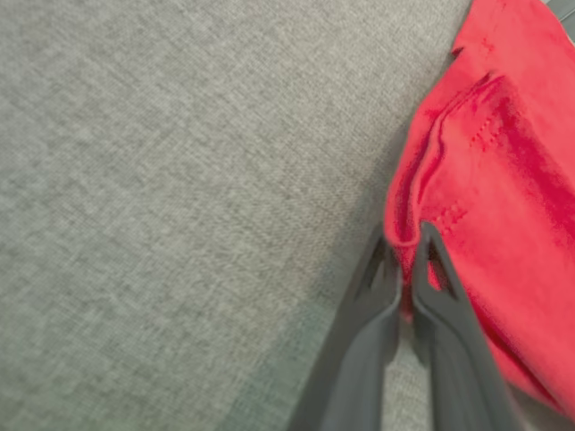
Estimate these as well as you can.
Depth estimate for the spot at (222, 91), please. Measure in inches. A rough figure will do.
5 inches.

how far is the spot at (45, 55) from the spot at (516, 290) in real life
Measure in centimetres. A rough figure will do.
14 centimetres.

